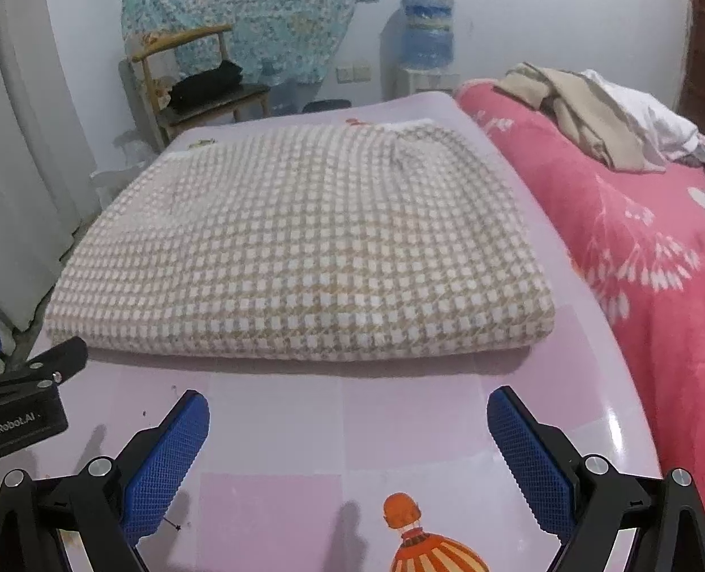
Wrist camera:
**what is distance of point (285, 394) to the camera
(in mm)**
Roughly 226 millimetres.

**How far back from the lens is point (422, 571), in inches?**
It's about 5.4 inches away.

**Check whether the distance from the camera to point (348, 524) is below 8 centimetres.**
No.

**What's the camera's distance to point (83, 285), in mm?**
Approximately 255 millimetres.

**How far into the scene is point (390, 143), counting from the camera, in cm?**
33.6 centimetres or so.

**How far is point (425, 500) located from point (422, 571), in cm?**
Estimated: 4.5 centimetres.

